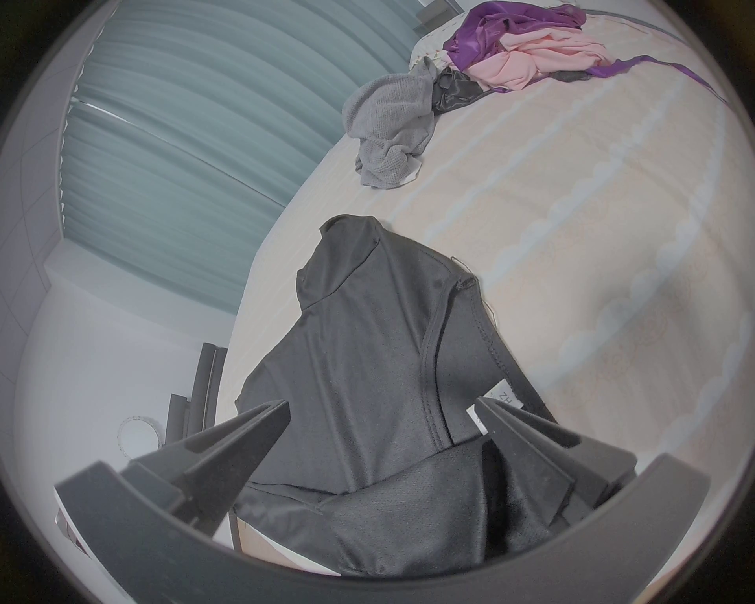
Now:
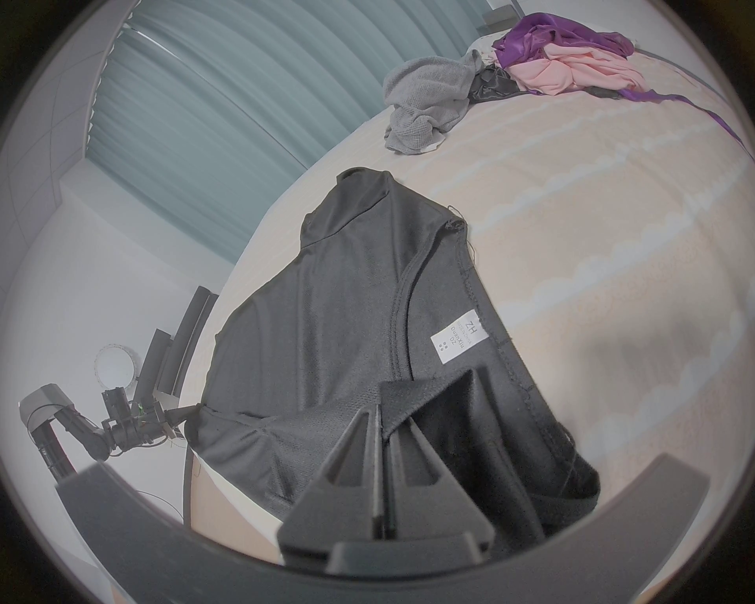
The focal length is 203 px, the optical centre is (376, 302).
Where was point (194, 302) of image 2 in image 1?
[202, 359]
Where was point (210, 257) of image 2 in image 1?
[208, 311]
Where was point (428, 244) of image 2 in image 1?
[441, 308]
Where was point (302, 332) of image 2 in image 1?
[329, 409]
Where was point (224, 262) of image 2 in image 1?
[223, 313]
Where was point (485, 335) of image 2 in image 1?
[520, 404]
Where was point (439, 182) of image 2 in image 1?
[431, 221]
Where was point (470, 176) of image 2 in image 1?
[463, 211]
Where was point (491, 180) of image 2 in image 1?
[489, 214]
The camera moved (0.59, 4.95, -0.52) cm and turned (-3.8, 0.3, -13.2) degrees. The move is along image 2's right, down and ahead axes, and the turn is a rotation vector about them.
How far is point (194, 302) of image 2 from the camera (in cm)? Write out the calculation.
In image 1: (202, 359)
Lens distortion: too large to triangulate
Depth by eye ~ 166.9 cm
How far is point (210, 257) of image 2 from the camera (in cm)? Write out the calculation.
In image 1: (208, 311)
Lens distortion: too large to triangulate
Depth by eye ~ 196.8 cm
